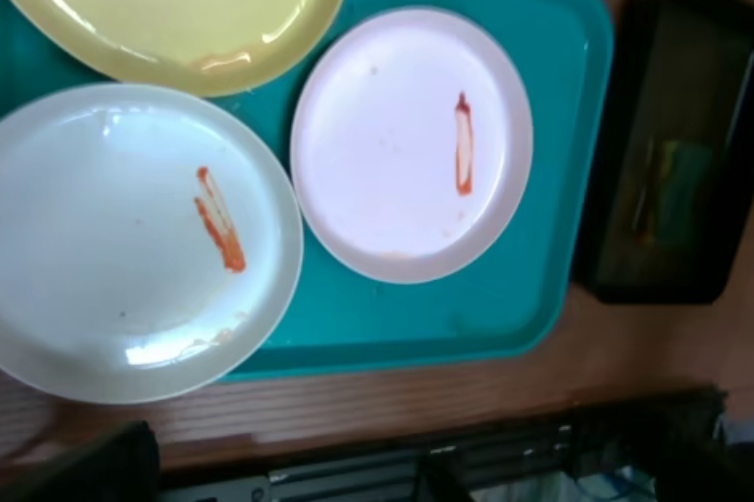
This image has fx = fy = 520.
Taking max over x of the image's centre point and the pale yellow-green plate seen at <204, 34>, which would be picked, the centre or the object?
the centre
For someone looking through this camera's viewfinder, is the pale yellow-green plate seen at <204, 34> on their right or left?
left
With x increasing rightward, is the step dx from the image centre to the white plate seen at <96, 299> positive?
no
